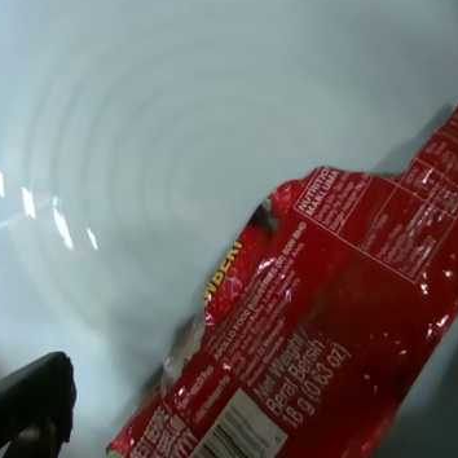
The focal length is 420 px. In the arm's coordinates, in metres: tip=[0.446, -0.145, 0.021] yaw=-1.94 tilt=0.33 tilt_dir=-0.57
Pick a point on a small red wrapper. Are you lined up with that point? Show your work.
Small red wrapper: at (366, 303)
Where the gripper would land: (273, 367)
Error right in the image ≈ 0.022 m
Error up in the image ≈ 0.015 m
Image right, in the arm's axes = (cos(yaw), sin(yaw)) = (cos(-1.94), sin(-1.94)) = (-0.361, -0.933)
Image up, in the arm's axes = (-sin(yaw), cos(yaw)) = (0.933, -0.361)
Move = error right · image right + error up · image up = 0.022 · (-0.361, -0.933) + 0.015 · (0.933, -0.361) = (0.006, -0.026) m
Target = tip + move = (0.446, -0.145) + (0.006, -0.026) = (0.452, -0.171) m
Distance to move = √(0.006² + (-0.026)²) = 0.027 m
Lined up (within 0.02 m)? 0.027 ≥ 0.02, so no
